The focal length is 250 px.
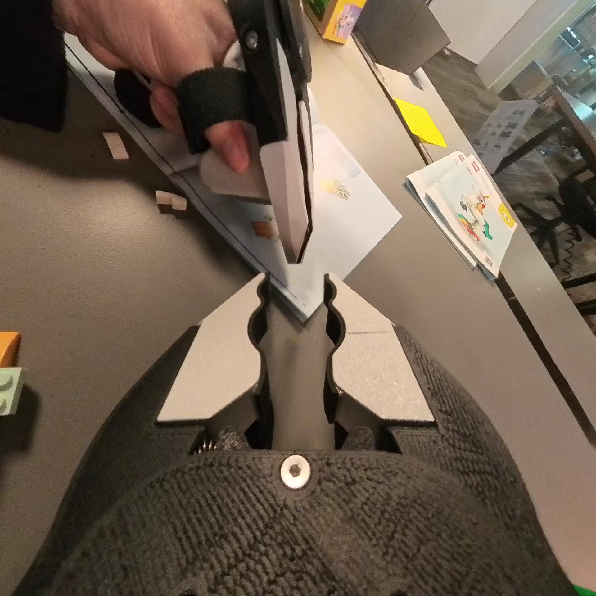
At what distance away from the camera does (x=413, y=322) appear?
0.21 metres

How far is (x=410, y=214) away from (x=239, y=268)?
205mm

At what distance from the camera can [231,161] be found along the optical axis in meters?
0.13

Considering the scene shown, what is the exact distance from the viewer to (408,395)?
0.07m

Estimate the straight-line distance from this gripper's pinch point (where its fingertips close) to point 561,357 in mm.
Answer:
351

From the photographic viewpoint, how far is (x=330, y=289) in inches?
4.74

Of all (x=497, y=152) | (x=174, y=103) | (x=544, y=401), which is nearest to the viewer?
(x=174, y=103)

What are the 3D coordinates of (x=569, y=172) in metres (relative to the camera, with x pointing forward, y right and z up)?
(3.964, 4.298, 1.990)

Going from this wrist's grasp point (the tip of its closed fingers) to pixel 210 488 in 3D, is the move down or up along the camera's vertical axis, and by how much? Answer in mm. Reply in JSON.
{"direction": "down", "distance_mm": 50}

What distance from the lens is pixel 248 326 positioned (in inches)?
3.71

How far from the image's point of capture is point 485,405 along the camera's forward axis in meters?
0.21

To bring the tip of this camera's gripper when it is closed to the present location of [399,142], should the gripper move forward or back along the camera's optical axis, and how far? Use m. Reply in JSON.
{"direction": "forward", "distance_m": 0.163}

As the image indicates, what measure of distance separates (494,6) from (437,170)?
16.386 ft

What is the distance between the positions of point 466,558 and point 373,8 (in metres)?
0.65

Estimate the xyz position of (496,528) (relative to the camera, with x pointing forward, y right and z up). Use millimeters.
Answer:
(43, 34, -40)

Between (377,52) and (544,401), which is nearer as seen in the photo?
(544,401)

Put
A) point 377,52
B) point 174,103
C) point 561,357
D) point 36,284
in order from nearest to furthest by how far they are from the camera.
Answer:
1. point 36,284
2. point 174,103
3. point 561,357
4. point 377,52

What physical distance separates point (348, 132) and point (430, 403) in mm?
295

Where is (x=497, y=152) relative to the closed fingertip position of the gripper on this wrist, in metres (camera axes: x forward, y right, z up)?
(1.594, 1.392, 1.003)

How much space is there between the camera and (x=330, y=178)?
0.750 ft

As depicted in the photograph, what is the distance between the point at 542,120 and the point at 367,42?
642.3 cm

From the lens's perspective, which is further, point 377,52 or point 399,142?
point 377,52

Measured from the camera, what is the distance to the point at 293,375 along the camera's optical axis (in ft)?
0.49

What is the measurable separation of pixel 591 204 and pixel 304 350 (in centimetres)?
284.8

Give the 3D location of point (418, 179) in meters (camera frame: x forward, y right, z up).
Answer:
(0.291, 0.140, 0.138)

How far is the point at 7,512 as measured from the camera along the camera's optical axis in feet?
0.29

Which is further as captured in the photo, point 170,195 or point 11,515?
point 170,195
